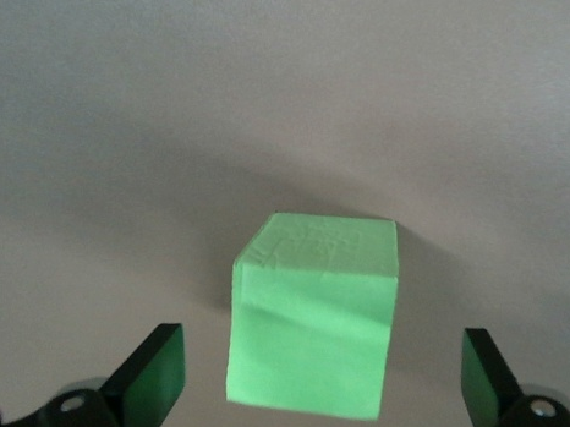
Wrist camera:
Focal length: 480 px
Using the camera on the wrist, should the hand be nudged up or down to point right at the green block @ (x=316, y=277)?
up

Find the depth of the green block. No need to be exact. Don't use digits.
sixteen centimetres

